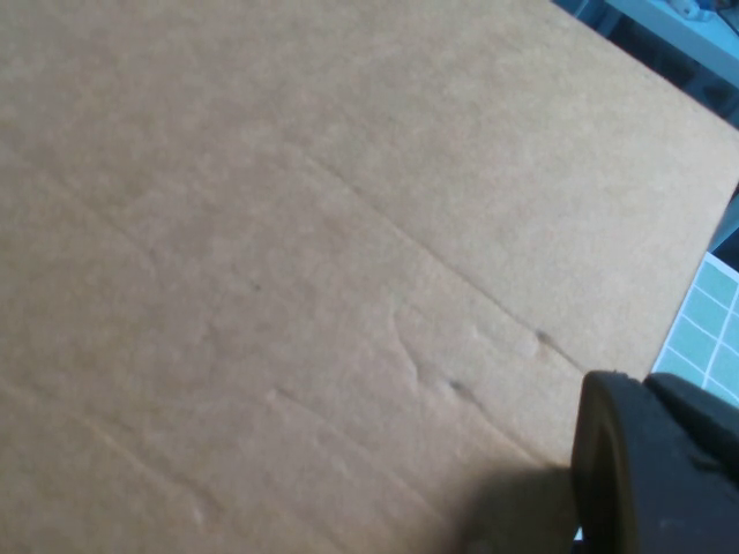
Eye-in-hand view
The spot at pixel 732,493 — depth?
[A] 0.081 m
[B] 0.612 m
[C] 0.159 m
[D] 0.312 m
A
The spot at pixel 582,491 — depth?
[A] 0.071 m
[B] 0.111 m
B
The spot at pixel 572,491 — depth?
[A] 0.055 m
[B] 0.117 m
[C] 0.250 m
B
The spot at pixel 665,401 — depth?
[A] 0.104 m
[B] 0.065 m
A
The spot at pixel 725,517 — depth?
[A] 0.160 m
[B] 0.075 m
B
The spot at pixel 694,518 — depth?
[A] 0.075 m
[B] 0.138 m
A
